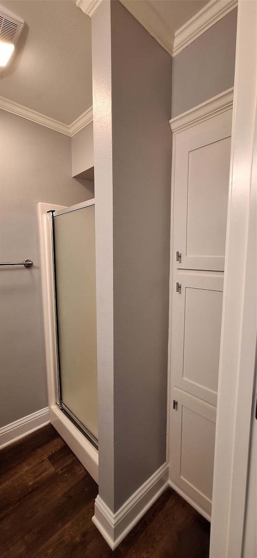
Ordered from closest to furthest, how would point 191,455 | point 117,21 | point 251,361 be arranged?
point 251,361
point 117,21
point 191,455

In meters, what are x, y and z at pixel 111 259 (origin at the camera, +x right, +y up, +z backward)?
(-0.07, 0.08, -0.93)

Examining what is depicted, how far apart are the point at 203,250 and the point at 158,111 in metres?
0.68

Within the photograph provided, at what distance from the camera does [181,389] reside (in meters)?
1.23

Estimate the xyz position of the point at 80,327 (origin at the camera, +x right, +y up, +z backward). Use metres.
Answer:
(-0.32, -0.33, -1.54)

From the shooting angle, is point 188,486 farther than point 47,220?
No

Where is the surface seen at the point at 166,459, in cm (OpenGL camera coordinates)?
(22, -106, -135)

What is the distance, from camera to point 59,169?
1.81m

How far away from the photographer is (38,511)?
1210mm

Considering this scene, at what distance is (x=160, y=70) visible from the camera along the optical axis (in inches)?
42.0

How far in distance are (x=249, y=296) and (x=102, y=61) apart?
40.2 inches

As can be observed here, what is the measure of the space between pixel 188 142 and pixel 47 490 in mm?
2023

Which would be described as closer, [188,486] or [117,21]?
[117,21]

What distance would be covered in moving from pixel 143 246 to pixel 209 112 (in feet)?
2.10

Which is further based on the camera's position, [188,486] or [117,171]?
[188,486]

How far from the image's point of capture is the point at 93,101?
941 mm

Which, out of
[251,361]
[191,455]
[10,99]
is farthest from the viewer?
[10,99]

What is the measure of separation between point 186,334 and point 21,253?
4.15 feet

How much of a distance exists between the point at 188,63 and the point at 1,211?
4.42 feet

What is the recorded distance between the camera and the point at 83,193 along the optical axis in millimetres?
1979

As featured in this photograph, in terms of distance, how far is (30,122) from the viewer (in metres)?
1.63

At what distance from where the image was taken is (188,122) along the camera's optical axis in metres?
1.07

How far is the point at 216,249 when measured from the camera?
3.40 ft
